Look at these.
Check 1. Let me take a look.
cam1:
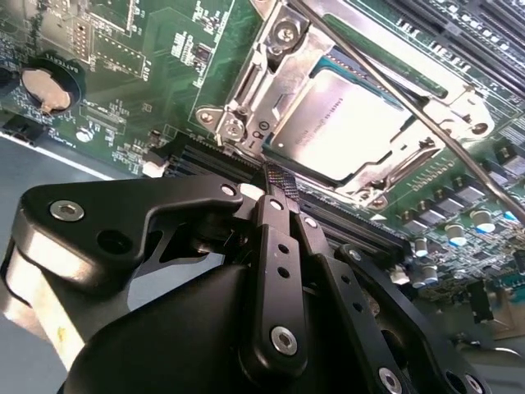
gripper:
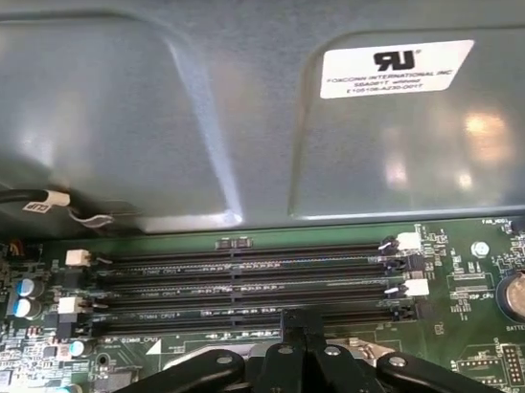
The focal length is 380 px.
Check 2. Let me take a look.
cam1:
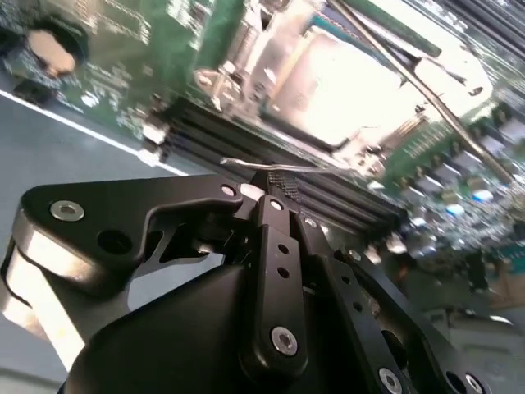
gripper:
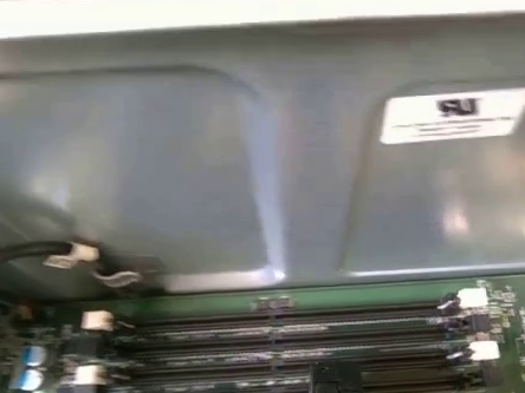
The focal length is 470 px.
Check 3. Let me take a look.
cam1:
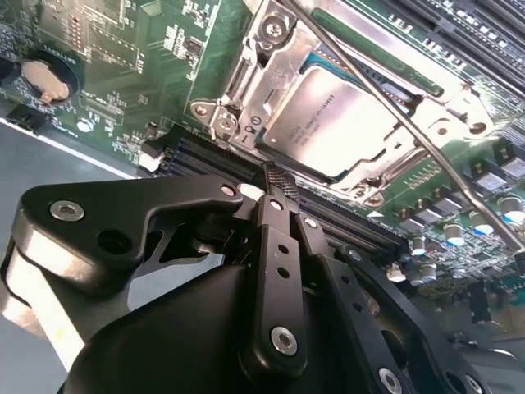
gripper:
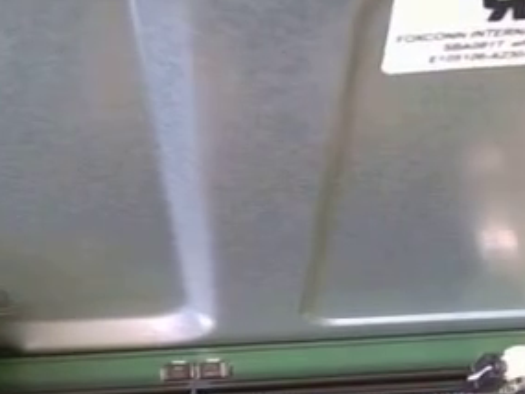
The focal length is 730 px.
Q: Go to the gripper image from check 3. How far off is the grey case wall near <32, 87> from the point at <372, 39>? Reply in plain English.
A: About 47 millimetres.
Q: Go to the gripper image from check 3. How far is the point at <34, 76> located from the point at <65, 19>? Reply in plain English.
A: That's roughly 13 millimetres.
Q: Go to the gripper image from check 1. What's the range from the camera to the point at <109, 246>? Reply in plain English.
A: Approximately 184 millimetres.
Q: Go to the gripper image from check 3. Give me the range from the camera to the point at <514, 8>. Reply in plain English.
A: 91 millimetres or so.
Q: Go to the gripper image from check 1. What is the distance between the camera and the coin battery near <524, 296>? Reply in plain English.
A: Close to 163 millimetres.
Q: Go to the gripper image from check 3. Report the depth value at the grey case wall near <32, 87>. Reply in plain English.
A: Roughly 103 millimetres.
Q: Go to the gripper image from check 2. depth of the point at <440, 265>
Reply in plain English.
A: Looks like 185 millimetres.
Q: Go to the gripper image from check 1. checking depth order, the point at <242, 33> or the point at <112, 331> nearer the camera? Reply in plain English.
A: Looks like the point at <242, 33>.
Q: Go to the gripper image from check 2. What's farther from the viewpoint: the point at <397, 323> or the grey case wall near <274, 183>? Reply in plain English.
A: The point at <397, 323>, by depth.
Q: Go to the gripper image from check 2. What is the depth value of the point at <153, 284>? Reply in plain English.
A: Depth: 196 millimetres.
